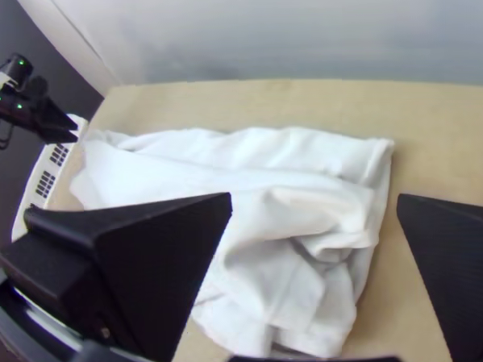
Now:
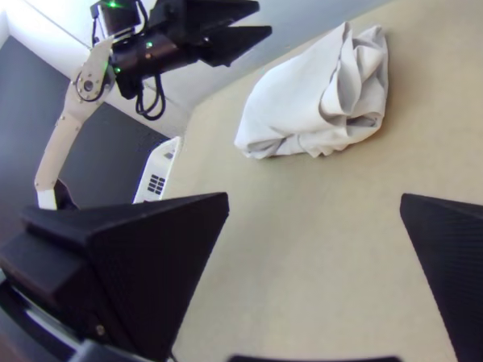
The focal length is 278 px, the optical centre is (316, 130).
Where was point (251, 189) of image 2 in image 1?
hidden
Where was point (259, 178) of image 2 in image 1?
hidden
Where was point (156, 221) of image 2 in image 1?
on the gripper
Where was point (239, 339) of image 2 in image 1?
out of view
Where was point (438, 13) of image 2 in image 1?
out of view
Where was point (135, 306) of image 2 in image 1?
on the gripper
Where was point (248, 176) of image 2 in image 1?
hidden
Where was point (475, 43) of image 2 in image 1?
out of view
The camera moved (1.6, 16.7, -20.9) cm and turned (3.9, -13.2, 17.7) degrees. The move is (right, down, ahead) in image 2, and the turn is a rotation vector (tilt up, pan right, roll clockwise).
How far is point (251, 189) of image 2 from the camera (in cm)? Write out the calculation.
Same point in image 1: hidden, so can't triangulate
Depth ≈ 48.2 cm
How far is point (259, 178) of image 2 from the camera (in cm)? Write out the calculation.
Same point in image 1: hidden, so can't triangulate
Depth ≈ 47.9 cm
